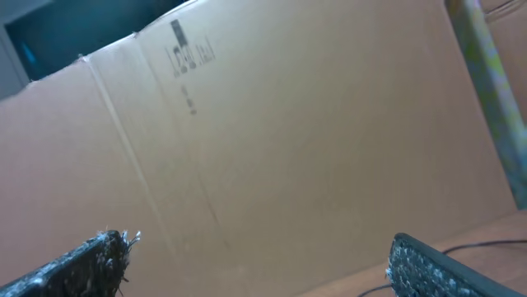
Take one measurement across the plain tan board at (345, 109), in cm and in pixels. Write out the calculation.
Real size: about 66.3 cm
Edges: (197, 166), (464, 64)
Apparent size = sqrt((464 - 197)^2 + (166 - 64)^2) = 286 px
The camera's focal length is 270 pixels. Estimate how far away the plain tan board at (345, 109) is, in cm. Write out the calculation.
Depth = focal length * real size / apparent size = 270 * 66.3 / 286 = 62.6 cm
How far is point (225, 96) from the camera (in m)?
0.647
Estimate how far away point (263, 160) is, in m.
0.649
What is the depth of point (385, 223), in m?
0.637
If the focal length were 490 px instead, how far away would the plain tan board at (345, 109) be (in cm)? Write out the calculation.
Depth = focal length * real size / apparent size = 490 * 66.3 / 286 = 113.6 cm
